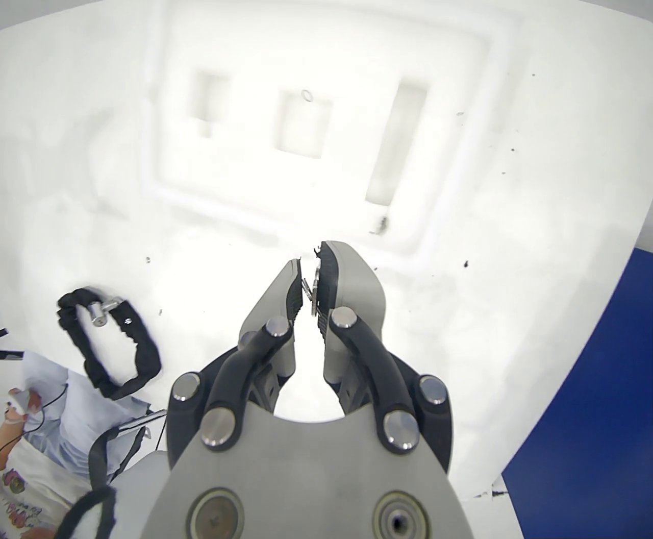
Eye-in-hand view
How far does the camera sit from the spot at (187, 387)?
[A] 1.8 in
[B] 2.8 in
[B]
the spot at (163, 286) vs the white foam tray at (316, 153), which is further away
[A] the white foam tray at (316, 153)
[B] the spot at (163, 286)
[B]
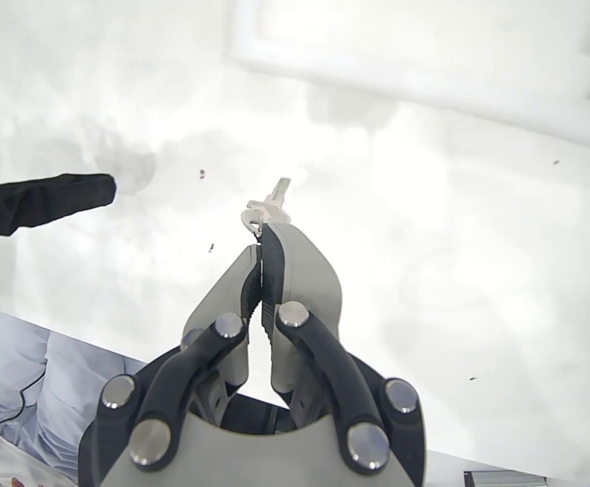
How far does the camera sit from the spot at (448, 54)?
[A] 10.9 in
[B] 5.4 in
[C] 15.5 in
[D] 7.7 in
[D]
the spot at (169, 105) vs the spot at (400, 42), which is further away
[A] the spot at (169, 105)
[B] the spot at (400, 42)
[A]
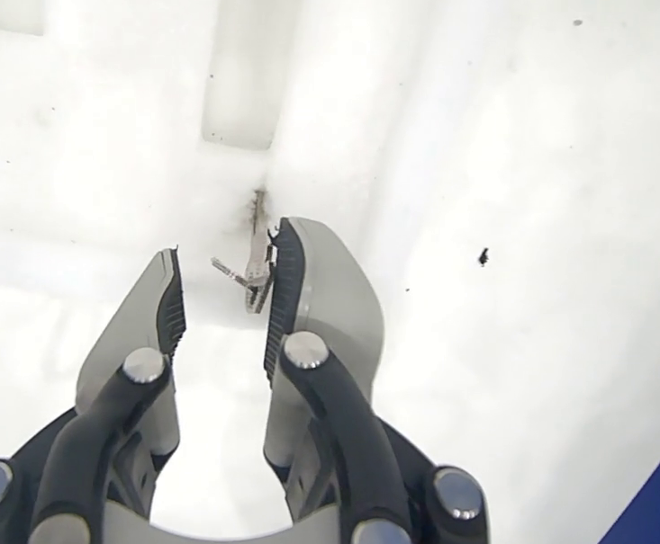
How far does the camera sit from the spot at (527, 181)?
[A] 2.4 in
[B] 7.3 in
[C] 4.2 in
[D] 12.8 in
[B]
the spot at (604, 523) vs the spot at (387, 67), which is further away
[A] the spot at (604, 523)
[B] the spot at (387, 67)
[A]
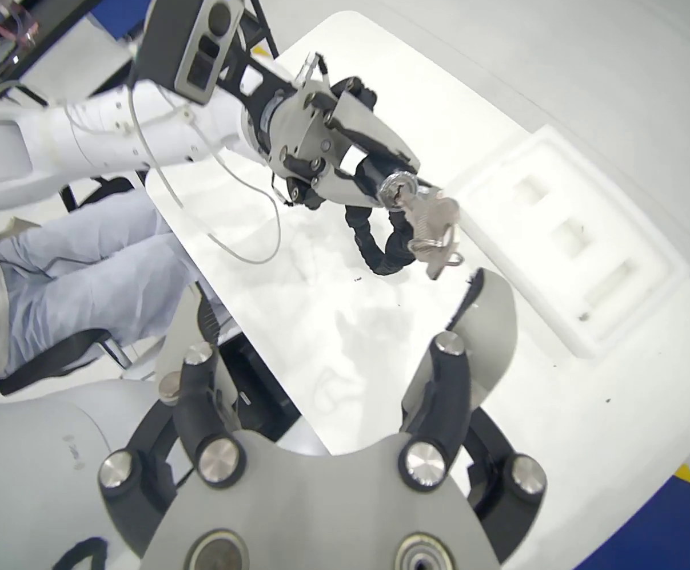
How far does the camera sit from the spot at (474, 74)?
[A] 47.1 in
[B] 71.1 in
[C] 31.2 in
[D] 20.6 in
[A]
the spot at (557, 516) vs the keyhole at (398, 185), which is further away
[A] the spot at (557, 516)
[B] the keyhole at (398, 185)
[A]
